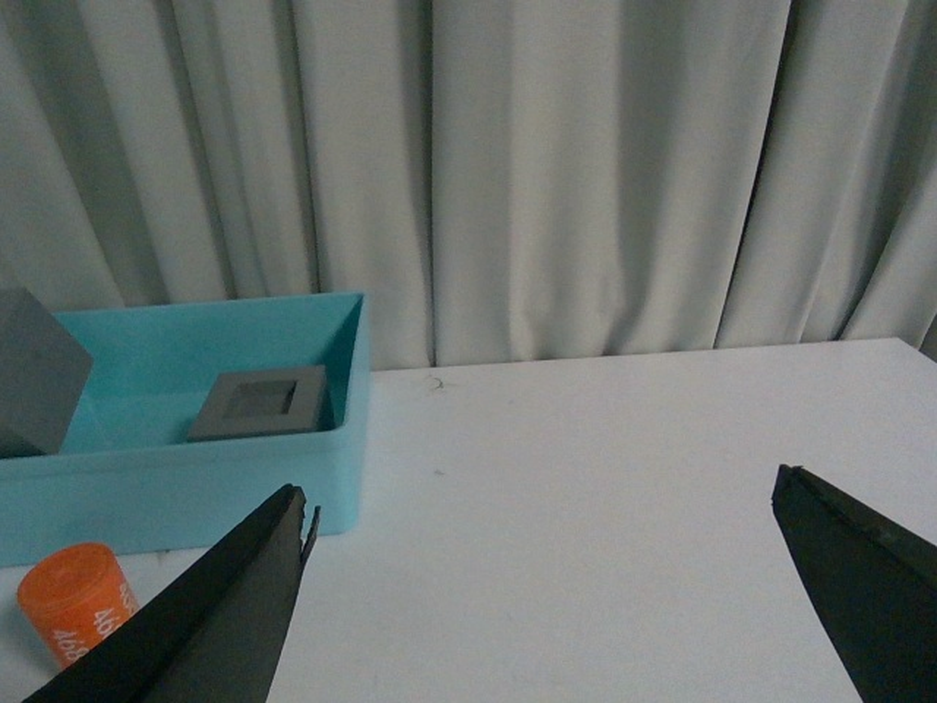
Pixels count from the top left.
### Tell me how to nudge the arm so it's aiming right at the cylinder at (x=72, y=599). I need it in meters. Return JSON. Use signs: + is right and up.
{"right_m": -0.214, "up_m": -0.189}

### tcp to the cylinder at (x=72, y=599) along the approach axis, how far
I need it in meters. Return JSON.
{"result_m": 0.120}

